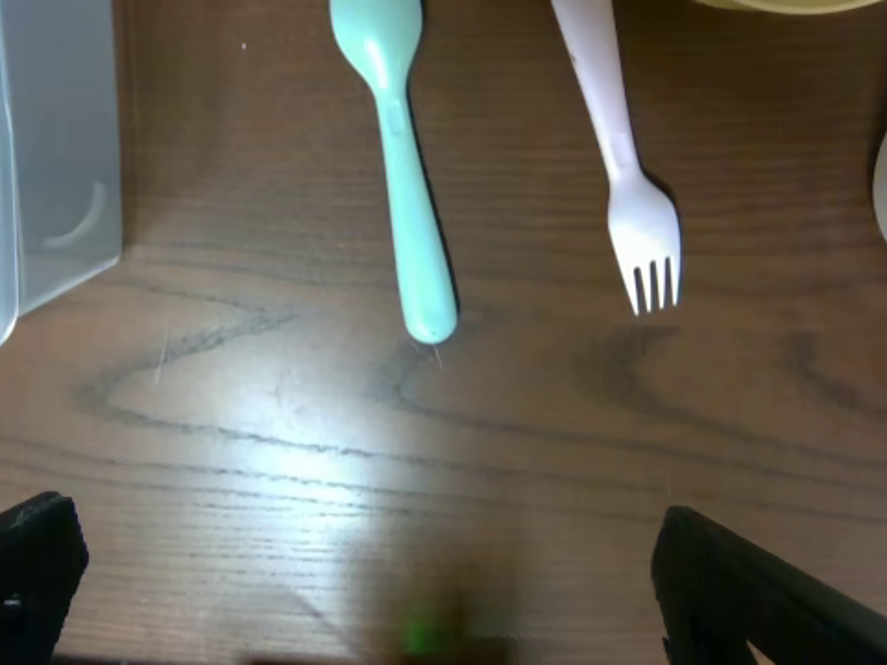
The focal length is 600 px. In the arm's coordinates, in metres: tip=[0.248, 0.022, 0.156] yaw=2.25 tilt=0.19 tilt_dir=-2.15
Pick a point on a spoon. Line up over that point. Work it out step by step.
Spoon: pixel (383, 45)
Where the gripper would land: (384, 315)
Gap right in the picture ≈ -0.001 m
Gap up in the picture ≈ 0.107 m
Picture right, in the arm's axes = (cos(yaw), sin(yaw)) = (cos(2.25), sin(2.25)) = (-0.628, 0.778)
Picture up, in the arm's axes = (-sin(yaw), cos(yaw)) = (-0.778, -0.628)
Move = gap right × picture right + gap up × picture up = -0.001 × (-0.628, 0.778) + 0.107 × (-0.778, -0.628) = (-0.083, -0.068) m
Target = tip + move = (0.248, 0.022) + (-0.083, -0.068) = (0.165, -0.046) m
Length of the move = √((-0.083)² + (-0.068)²) = 0.107 m
Lined up before the move (within 0.02 m)? 0.107 ≥ 0.02, so no
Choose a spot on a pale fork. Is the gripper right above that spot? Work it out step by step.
Pale fork: pixel (645, 224)
Where the gripper would land: (384, 315)
Gap right in the picture ≈ 0.102 m
Gap up in the picture ≈ 0.041 m
Picture right, in the arm's axes = (cos(yaw), sin(yaw)) = (cos(2.25), sin(2.25)) = (-0.628, 0.778)
Picture up, in the arm's axes = (-sin(yaw), cos(yaw)) = (-0.778, -0.628)
Move = gap right × picture right + gap up × picture up = 0.102 × (-0.628, 0.778) + 0.041 × (-0.778, -0.628) = (-0.096, 0.054) m
Target = tip + move = (0.248, 0.022) + (-0.096, 0.054) = (0.152, 0.076) m
Length of the move = √((-0.096)² + 0.054²) = 0.110 m
Lined up (within 0.02 m)? 0.110 ≥ 0.02, so no
